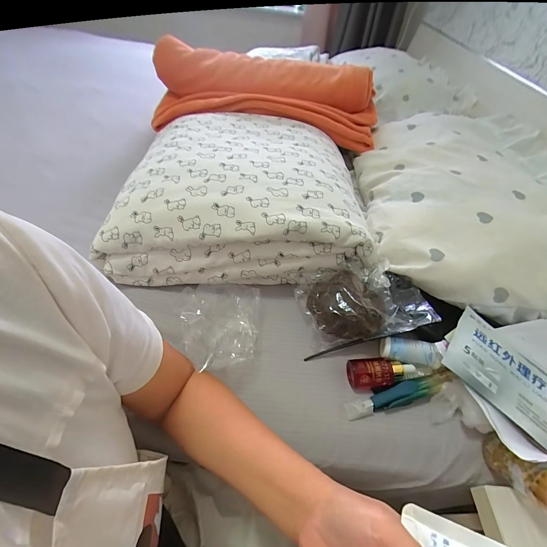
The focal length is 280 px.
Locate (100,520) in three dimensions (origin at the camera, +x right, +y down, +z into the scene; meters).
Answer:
(-0.121, 0.173, 0.196)

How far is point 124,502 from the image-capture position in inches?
8.44

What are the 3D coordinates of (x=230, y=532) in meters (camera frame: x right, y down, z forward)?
(-0.061, 0.371, 0.400)

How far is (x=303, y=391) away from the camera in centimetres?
37.6

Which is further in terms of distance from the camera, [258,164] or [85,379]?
[258,164]

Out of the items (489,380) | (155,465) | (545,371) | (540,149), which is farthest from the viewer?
(540,149)

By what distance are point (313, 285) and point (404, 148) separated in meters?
0.40

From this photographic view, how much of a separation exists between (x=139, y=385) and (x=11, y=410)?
0.352ft

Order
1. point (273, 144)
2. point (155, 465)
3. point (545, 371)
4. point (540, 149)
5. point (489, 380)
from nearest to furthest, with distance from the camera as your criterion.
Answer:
1. point (155, 465)
2. point (489, 380)
3. point (545, 371)
4. point (273, 144)
5. point (540, 149)

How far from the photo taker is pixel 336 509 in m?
0.21

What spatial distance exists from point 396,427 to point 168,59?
0.96m

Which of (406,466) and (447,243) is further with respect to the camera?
(447,243)

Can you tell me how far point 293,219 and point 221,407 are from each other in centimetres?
25.1

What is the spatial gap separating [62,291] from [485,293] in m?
0.48

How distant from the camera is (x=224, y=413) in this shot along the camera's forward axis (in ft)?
0.97

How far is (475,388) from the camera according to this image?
0.32 metres

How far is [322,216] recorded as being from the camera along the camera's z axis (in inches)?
15.73

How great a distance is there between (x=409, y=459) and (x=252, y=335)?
0.808 feet

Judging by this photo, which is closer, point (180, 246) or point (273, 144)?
point (180, 246)

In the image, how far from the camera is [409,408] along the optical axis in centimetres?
36.5

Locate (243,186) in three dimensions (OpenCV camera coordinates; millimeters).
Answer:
(-45, -132, 420)

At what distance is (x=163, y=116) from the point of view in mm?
731

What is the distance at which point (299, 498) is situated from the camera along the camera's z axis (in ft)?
0.77
